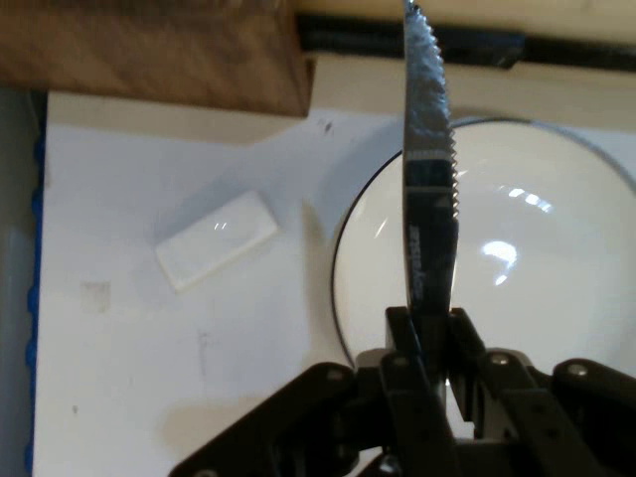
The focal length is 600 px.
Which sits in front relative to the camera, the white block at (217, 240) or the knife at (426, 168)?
knife
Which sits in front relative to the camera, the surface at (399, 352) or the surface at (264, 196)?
surface at (399, 352)
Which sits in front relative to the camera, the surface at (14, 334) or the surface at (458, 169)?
surface at (458, 169)
